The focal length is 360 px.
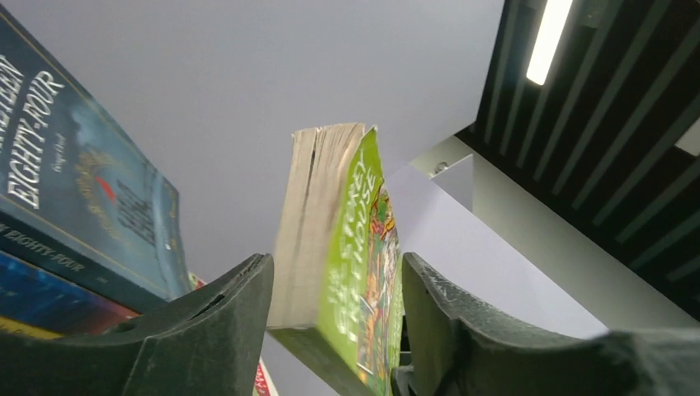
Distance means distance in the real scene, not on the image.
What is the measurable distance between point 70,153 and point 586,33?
2.275 m

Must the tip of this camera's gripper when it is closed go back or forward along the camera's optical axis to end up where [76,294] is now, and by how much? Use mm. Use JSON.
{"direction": "forward", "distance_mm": 32}

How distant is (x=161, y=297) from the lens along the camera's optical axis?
224 millimetres

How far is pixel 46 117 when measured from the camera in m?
0.211

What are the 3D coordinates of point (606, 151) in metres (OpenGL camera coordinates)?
(1.476, 0.294, -2.065)

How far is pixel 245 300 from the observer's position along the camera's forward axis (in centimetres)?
10.7

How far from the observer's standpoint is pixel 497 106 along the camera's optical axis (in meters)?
2.615

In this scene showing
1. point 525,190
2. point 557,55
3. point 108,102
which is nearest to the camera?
point 108,102

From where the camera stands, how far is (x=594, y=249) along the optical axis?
7.706ft

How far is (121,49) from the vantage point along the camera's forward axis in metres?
0.502

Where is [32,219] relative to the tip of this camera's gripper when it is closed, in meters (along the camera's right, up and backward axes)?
(-0.136, 0.017, -0.008)

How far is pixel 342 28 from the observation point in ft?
2.250

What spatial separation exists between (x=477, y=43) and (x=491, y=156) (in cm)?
215.3

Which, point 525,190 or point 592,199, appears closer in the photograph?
point 592,199

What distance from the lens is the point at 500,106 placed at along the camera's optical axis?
101.71 inches

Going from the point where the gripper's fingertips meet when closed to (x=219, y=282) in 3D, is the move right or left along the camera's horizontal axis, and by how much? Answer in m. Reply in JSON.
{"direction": "left", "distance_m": 0.033}

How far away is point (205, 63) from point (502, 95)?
7.849 ft

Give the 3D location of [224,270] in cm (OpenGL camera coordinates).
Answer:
(-34.3, -18.0, -92.6)

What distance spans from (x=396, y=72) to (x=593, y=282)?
212.6 centimetres

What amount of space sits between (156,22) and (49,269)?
0.465 metres

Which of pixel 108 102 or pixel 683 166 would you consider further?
pixel 683 166

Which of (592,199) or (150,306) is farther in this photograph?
(592,199)

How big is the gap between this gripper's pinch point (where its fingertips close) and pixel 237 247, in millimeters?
811

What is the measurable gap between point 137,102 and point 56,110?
38.1 cm

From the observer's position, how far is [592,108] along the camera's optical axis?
2.003 meters

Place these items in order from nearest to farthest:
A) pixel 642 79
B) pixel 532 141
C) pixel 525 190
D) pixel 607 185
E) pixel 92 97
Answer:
pixel 92 97, pixel 642 79, pixel 607 185, pixel 532 141, pixel 525 190

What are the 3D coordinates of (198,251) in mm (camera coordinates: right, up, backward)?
(-369, -117, -831)
